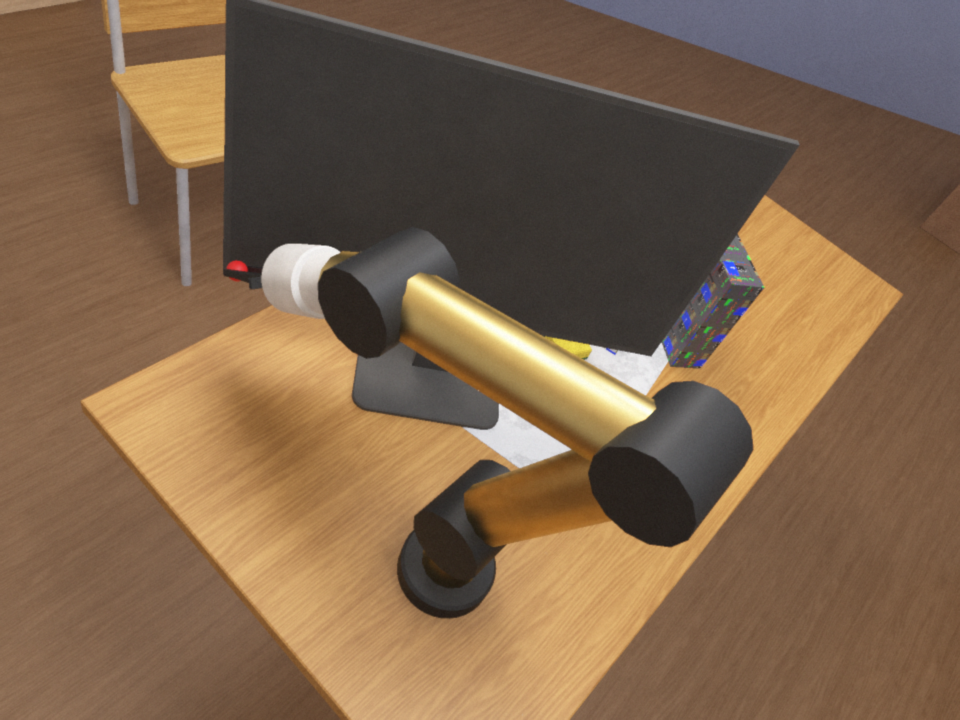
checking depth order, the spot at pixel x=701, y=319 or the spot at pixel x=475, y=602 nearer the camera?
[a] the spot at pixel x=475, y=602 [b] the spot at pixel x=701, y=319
a
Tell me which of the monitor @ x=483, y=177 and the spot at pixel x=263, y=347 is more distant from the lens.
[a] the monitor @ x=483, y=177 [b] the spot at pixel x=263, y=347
b
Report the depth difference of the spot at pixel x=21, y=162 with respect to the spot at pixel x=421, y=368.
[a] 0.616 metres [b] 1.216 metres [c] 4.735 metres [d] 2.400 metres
b
